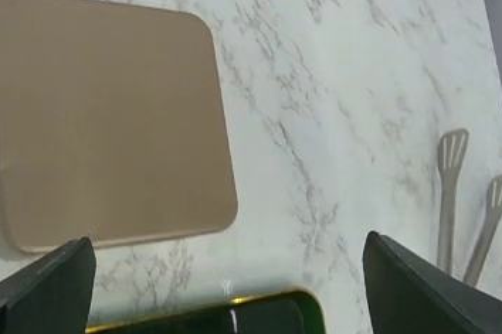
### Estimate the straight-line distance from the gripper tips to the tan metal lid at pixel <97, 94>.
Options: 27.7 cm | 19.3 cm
27.7 cm

